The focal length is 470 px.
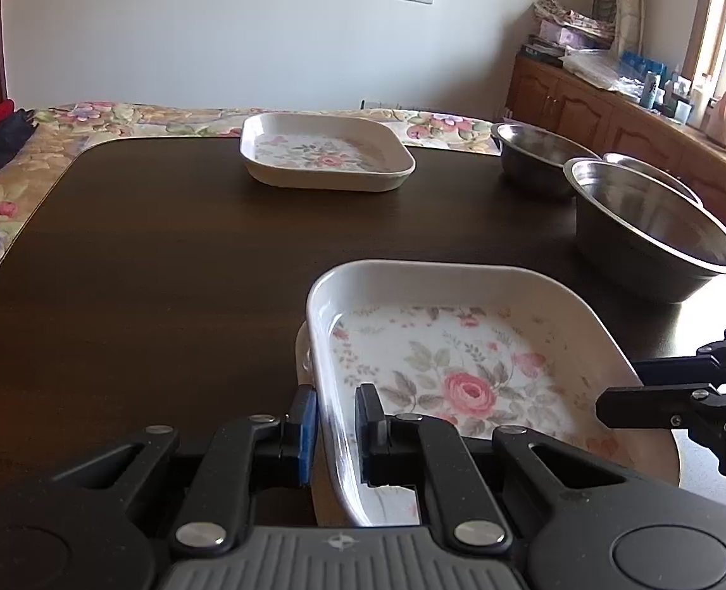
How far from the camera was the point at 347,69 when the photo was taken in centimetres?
196.7

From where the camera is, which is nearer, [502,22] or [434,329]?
[434,329]

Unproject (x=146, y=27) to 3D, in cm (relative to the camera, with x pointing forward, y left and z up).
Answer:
(161.8, 90.4, 113.2)

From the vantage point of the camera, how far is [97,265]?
0.256 meters

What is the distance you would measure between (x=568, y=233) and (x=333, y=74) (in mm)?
1859

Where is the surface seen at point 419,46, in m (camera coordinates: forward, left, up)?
(1.964, -0.271, 1.142)

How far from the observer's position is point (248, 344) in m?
0.228

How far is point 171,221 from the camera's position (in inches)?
11.99

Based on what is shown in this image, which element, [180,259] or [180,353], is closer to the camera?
[180,353]

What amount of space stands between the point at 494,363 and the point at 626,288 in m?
0.187

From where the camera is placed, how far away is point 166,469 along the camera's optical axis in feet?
0.253

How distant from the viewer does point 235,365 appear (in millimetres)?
216

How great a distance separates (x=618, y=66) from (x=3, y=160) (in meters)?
2.175

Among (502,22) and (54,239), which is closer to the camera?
(54,239)

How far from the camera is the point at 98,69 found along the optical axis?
65.22 inches

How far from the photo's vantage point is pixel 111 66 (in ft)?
5.481

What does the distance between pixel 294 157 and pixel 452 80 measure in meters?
1.991
